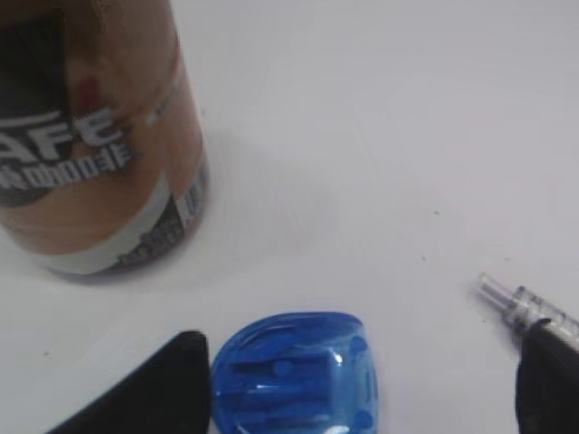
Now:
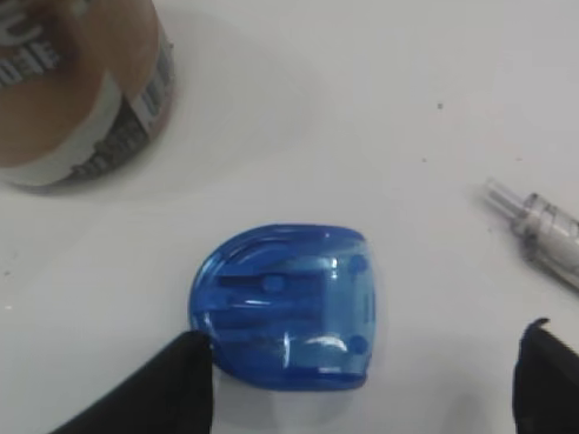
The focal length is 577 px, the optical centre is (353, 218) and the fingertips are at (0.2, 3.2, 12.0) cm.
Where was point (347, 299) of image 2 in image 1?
[351, 378]
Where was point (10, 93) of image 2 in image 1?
[86, 185]
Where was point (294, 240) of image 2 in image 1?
[300, 327]
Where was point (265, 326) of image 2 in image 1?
[276, 408]
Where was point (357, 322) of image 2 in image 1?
[360, 400]
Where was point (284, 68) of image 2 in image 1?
[301, 180]
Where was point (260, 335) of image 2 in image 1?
[272, 417]
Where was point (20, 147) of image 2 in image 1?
[80, 234]
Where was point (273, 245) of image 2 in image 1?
[282, 332]
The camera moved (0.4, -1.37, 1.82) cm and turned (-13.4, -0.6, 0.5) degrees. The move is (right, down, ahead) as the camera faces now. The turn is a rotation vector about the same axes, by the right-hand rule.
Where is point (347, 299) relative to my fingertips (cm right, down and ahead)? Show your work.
In image 1: (351, 378)
Lens distortion: small
Corrected for the turn = (351, 378) rotated by (13.4, 0.6, -0.5) degrees = (358, 239)
Disparity in y = 239 - 299 = -60 px
Pixels from centre = 239 - 218 = 21 px
Depth = (focal length × move down - pixels from centre × move ahead) / disparity = (577 × (-1.37) - 21 × 1.82) / (-60) = (-790.49 - 38.22) / (-60) = -828.71 / (-60) = 13.8 cm
Right of the camera = (x - centre x) × depth / focal length = (347 - 353) × 13.8 / 577 = -0.1 cm
Down from the camera = (y - centre y) × depth / focal length = (299 - 218) × 13.8 / 577 = 1.9 cm
From the fingertips = (right, down, depth) - fingertips = (-0.1, 1.9, 13.8) - (0.2, 3.2, 12.0) = (-0.3, -1.3, 1.8) cm
Is that point where the fingertips would close? no
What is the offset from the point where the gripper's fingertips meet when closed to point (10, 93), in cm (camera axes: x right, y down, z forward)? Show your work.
In image 1: (86, 185)
Lens distortion: small
Corrected for the turn = (86, 185) rotated by (13.4, 0.6, -0.5) degrees = (82, 48)
Disparity in x = 82 - 10 = 72 px
Pixels from centre = 82 - 353 = -271 px
Depth = (focal length × move right - pixels from centre × move ahead) / disparity = (577 × 0.4 - (-271) × 1.82) / 72 = (230.8 - (-493.22)) / 72 = 724.02 / 72 = 10.1 cm
Right of the camera = (x - centre x) × depth / focal length = (10 - 353) × 10.1 / 577 = -6.0 cm
Down from the camera = (y - centre y) × depth / focal length = (93 - 218) × 10.1 / 577 = -2.2 cm
From the fingertips = (right, down, depth) - fingertips = (-6.0, -2.2, 10.1) - (0.2, 3.2, 12.0) = (-6.2, -5.4, -1.9) cm
Is that point where the fingertips would close? no
